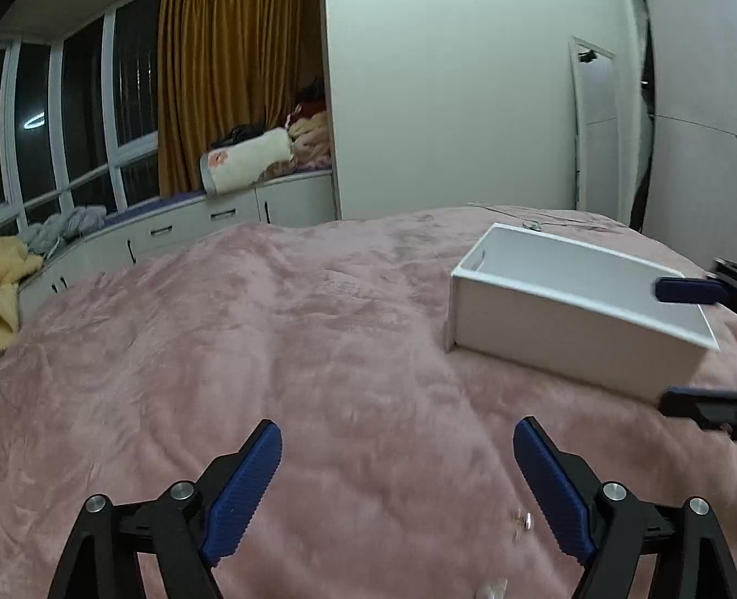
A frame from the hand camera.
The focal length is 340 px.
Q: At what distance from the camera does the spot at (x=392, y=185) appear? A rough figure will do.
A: I'd say 1.29m.
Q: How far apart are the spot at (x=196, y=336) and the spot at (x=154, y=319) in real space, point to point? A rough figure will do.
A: It's about 0.11m.
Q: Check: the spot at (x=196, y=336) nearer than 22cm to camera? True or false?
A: False
